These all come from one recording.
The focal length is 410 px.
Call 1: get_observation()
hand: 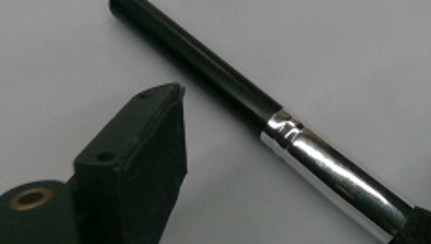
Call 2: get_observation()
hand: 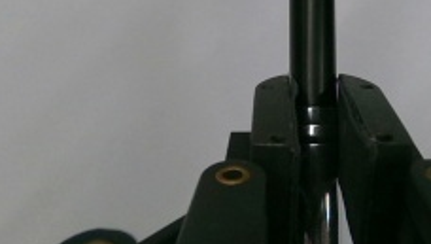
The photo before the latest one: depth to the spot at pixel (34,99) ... 0.145m.
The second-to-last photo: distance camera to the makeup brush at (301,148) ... 0.117m.
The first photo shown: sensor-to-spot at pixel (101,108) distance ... 0.141m.
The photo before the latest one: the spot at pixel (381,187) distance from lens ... 0.108m.
